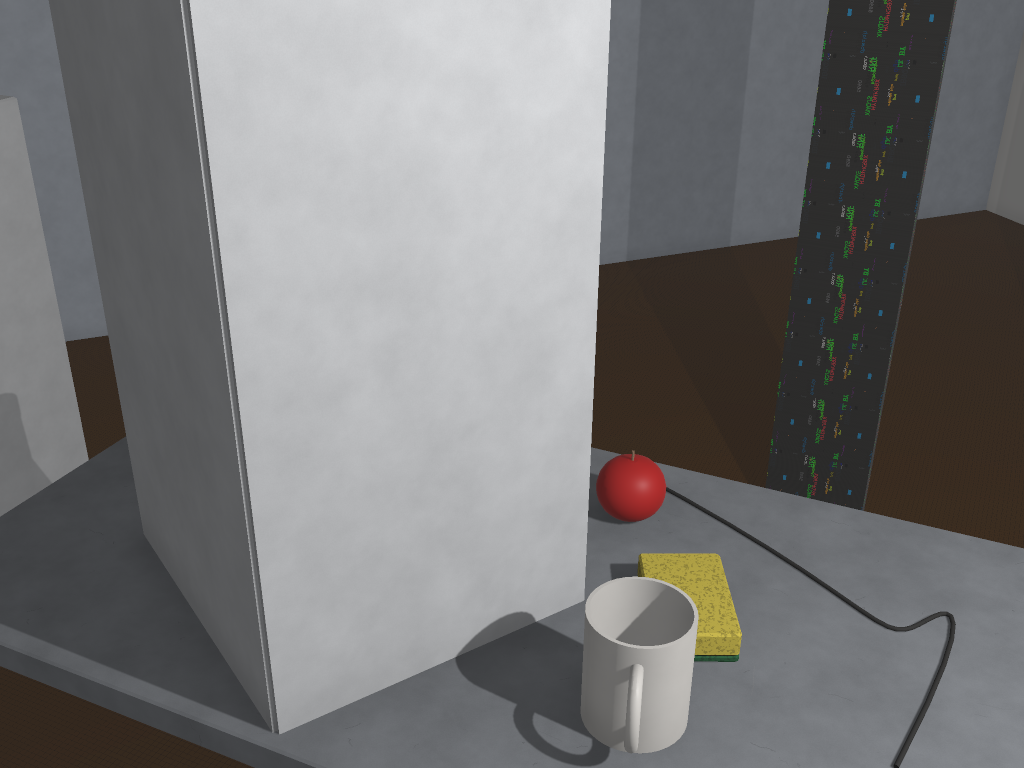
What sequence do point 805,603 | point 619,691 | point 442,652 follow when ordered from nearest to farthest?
point 619,691, point 442,652, point 805,603

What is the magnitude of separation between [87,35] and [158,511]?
1.366 ft

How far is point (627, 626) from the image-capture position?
0.866m

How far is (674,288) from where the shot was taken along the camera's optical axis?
385.8 cm

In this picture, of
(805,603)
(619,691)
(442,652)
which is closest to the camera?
(619,691)

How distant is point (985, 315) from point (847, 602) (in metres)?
3.006

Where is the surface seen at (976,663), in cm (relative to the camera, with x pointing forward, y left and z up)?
(90.9, -38.5, -23.2)

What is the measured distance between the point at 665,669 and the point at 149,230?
1.571 ft

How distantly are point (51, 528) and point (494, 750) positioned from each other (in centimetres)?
52.3

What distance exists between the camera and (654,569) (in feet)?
3.191

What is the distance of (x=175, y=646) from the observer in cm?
92.2

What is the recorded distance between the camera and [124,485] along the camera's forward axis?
1144 millimetres

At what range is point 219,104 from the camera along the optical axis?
62.2 centimetres

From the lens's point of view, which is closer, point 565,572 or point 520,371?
point 520,371

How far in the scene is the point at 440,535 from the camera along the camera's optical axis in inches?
33.42

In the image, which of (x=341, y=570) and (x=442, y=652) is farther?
(x=442, y=652)

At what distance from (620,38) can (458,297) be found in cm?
315.9

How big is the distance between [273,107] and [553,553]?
0.457 metres

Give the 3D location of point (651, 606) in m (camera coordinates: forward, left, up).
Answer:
(0.854, -0.109, -0.173)

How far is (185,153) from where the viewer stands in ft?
2.142

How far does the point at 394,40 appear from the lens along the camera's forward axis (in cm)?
66.8

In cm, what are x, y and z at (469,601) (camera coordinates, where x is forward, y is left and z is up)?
(89.6, 3.5, -17.8)

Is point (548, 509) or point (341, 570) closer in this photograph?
point (341, 570)
